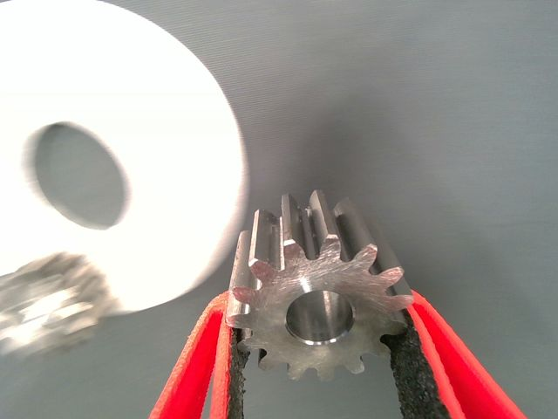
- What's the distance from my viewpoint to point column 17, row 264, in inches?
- Roughly 6.2in.
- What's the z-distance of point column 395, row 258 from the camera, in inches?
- Somewhere near 2.8in.
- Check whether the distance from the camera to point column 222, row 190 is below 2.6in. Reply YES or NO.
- NO.
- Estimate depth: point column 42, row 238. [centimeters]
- 15.4cm from the camera.
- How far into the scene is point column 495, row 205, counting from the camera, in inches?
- Somewhere near 6.0in.
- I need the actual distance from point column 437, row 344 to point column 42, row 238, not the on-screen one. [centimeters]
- It's about 16.7cm.
